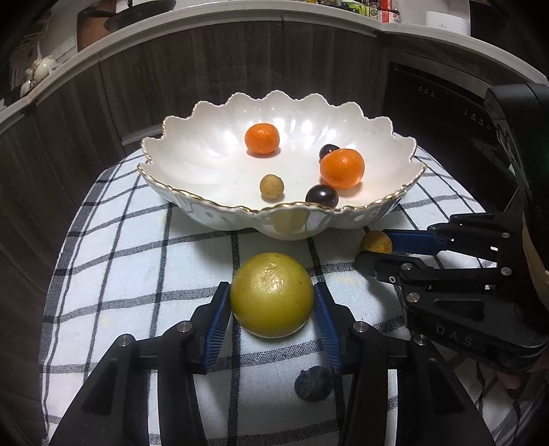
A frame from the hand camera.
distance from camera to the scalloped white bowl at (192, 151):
23 centimeters
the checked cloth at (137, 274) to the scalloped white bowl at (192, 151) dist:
16 centimeters
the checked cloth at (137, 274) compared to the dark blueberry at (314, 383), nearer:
the dark blueberry
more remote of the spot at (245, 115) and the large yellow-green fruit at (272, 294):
the spot at (245, 115)
